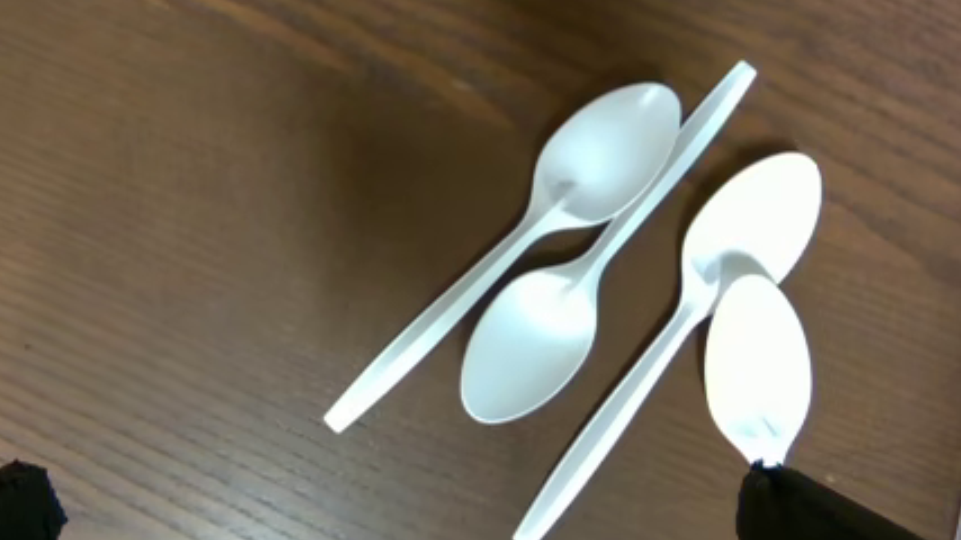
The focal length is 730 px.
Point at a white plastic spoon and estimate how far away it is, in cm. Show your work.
Location: (757, 349)
Endpoints: (705, 370), (809, 370)
Apparent size = 809 - 705 = 104 px
True size ≈ 3.6 cm
Distance from the camera = focal length * true size / apparent size = 730 * 3.6 / 104 = 25.3 cm
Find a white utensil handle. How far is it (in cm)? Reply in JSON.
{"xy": [606, 426], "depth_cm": 25.6}
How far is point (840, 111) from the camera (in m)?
0.275
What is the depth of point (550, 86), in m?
0.274
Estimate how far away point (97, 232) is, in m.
0.266
